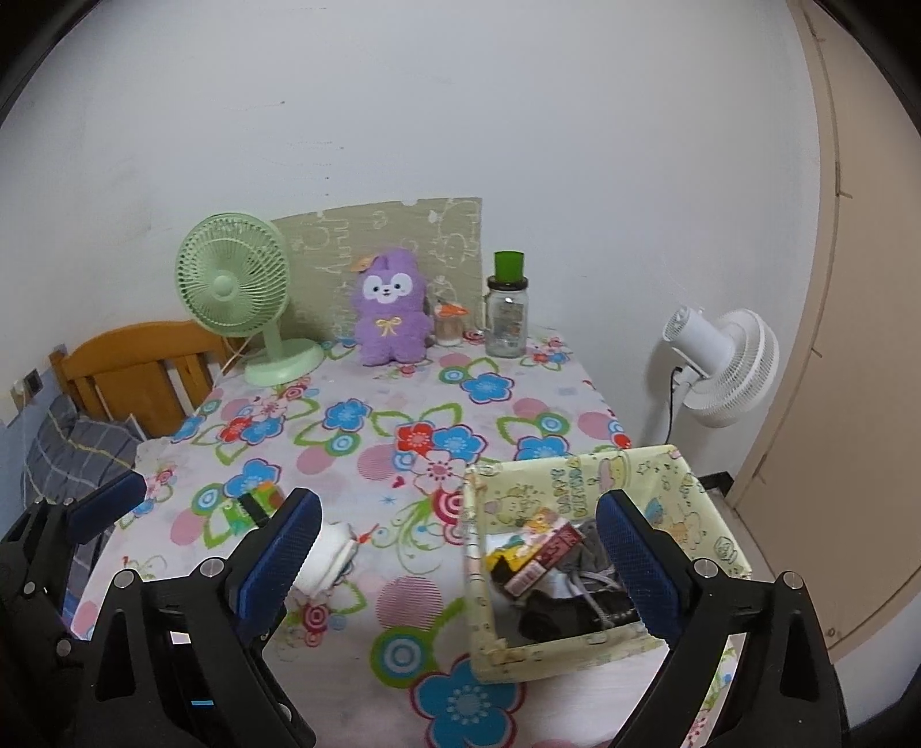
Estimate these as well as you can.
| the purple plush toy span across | 12.4 cm |
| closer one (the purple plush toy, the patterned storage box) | the patterned storage box |
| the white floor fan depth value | 59.0 cm |
